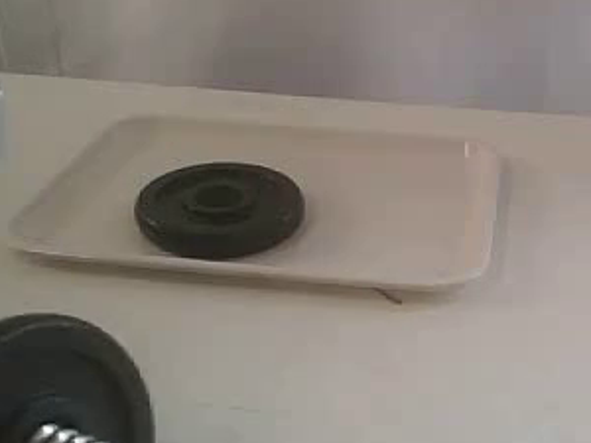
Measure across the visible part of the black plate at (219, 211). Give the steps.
Actual size: about 9.1 cm
Edges: (134, 210), (304, 210)
Apparent size = 304 - 134 = 170 px
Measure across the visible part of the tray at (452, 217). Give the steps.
Actual size: about 26.2 cm
Edges: (47, 186), (495, 219)
Apparent size = sqrt((495 - 47)^2 + (219 - 186)^2) = 449 px
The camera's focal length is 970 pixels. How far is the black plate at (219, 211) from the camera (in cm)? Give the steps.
Distance = focal length * actual size / apparent size = 970 * 9.1 / 170 = 51.9 cm
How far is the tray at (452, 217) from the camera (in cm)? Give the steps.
Distance = focal length * actual size / apparent size = 970 * 26.2 / 449 = 56.6 cm
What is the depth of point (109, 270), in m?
0.502
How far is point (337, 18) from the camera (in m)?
0.707
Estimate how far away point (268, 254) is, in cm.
51.7
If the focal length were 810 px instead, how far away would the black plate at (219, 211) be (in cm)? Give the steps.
Distance = focal length * actual size / apparent size = 810 * 9.1 / 170 = 43.4 cm
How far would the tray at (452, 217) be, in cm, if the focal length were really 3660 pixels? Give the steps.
Distance = focal length * actual size / apparent size = 3660 * 26.2 / 449 = 213.6 cm
